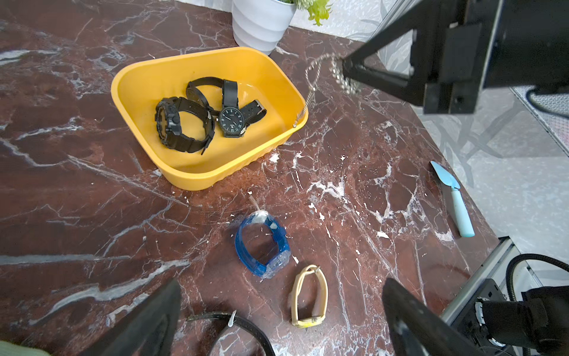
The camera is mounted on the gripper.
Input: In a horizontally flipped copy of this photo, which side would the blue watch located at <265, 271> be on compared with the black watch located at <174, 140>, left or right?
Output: left
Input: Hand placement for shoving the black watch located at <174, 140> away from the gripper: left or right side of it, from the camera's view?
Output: right
